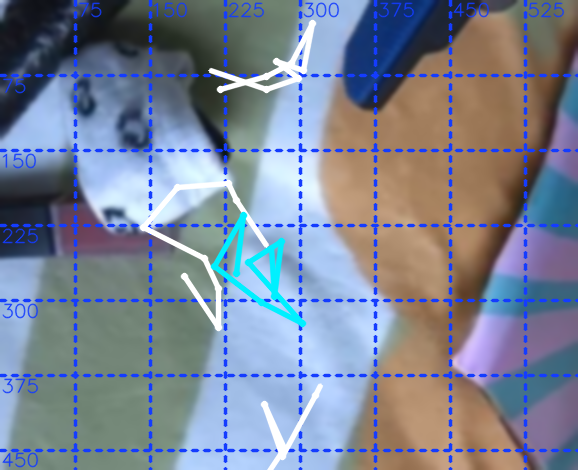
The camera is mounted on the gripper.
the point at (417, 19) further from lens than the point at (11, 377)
No.
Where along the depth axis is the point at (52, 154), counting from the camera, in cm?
Somewhere near 16.0 centimetres.
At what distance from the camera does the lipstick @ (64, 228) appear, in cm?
Depth: 15.3 centimetres.
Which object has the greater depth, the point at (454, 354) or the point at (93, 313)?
It's the point at (454, 354).
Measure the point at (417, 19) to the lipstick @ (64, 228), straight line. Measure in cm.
Straight line: 12.5 centimetres.
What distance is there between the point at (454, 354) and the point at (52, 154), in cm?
Just about 17.3 centimetres.
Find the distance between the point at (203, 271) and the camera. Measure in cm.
Estimated at 17.7 centimetres.
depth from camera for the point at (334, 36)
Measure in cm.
Roughly 16.8 centimetres from the viewpoint.
